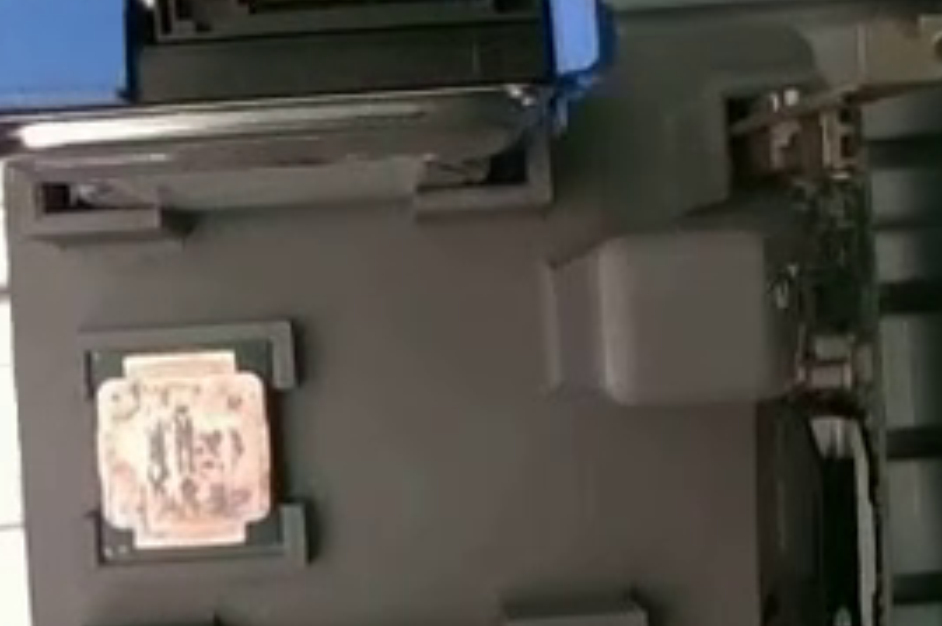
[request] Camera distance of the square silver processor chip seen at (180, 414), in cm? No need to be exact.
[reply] 35
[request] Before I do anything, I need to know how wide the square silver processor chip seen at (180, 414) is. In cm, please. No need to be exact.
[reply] 4
